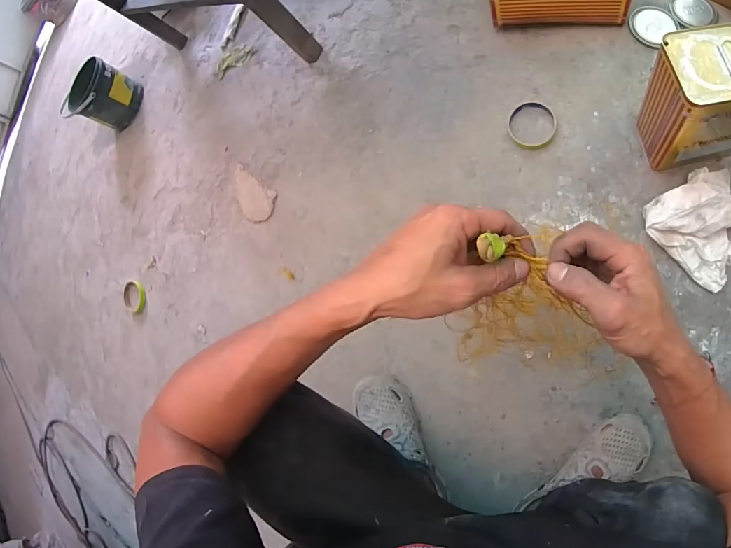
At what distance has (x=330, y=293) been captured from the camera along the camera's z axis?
29.8cm

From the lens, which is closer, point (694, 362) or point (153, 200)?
point (694, 362)

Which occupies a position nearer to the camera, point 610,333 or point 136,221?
point 610,333

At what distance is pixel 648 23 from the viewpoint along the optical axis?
56.9 cm

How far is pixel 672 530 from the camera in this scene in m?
0.203

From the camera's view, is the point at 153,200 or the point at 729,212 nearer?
the point at 729,212

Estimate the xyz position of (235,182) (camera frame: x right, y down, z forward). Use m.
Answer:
(-0.297, -0.195, 0.916)

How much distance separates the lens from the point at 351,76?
81.1cm

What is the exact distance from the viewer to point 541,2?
57.9 cm

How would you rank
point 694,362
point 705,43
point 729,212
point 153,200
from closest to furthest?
point 694,362 < point 705,43 < point 729,212 < point 153,200

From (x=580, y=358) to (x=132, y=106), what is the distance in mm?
1359

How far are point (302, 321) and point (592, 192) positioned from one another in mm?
532

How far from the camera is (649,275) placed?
0.839 ft

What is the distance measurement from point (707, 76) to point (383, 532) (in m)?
0.624

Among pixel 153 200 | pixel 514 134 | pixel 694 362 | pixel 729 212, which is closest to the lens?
pixel 694 362

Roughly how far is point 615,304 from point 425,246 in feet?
0.445

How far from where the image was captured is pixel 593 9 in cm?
55.8

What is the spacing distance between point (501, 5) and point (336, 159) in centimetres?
41.8

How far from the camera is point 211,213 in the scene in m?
0.946

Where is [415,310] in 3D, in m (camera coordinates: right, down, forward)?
(0.033, 0.024, 0.283)

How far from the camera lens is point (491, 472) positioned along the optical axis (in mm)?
651

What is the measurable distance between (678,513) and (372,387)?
0.520 metres

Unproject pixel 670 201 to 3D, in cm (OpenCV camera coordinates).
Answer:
(43.4, -9.9, 49.8)
